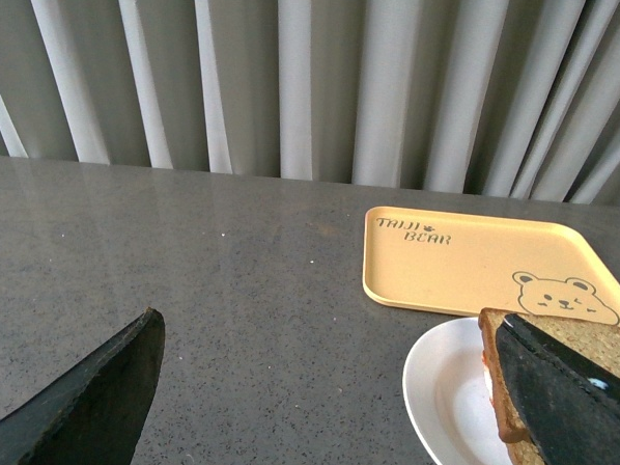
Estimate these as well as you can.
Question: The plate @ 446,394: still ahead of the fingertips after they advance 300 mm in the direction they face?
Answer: no

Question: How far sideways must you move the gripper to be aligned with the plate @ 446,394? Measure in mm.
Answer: right 129 mm

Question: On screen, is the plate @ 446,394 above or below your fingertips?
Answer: below

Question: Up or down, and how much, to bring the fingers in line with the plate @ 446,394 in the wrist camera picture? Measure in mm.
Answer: down 231 mm

